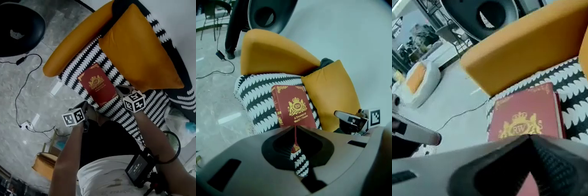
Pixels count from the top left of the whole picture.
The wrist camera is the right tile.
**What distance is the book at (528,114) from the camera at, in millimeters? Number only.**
248

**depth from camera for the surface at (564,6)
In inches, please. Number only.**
9.7

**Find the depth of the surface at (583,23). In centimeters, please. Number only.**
24.6

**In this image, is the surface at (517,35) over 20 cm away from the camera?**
yes

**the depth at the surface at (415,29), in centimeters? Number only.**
236.9

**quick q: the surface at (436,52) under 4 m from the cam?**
yes

